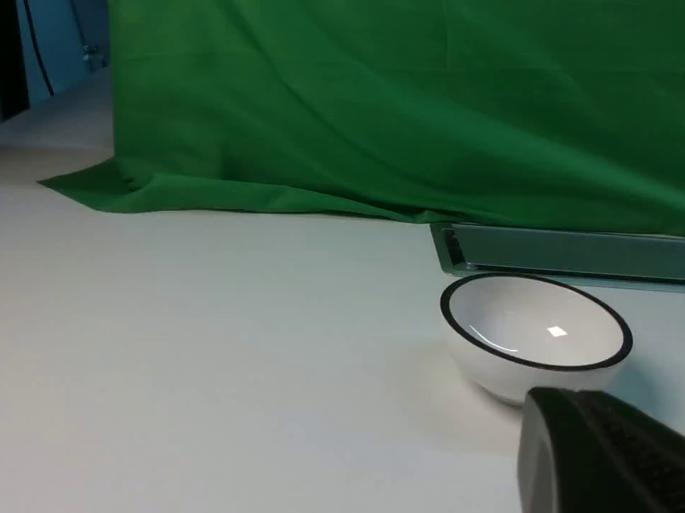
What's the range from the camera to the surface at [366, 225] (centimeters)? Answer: 66.9 cm
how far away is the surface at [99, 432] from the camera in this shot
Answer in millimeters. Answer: 386 mm
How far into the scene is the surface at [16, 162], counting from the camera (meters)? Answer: 0.808 m
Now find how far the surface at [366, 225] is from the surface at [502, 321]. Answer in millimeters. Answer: 245 mm
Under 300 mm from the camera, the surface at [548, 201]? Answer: no
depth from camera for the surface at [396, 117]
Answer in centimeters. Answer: 65.6 cm
